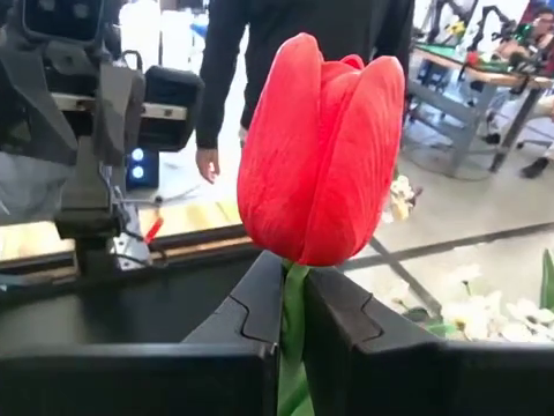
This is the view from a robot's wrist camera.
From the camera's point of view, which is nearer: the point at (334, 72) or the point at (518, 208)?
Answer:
point at (334, 72)
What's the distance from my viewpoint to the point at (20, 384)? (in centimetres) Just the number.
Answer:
3
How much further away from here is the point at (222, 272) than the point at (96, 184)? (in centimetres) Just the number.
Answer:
15
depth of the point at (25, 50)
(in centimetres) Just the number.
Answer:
21
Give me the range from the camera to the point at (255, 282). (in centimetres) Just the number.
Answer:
8
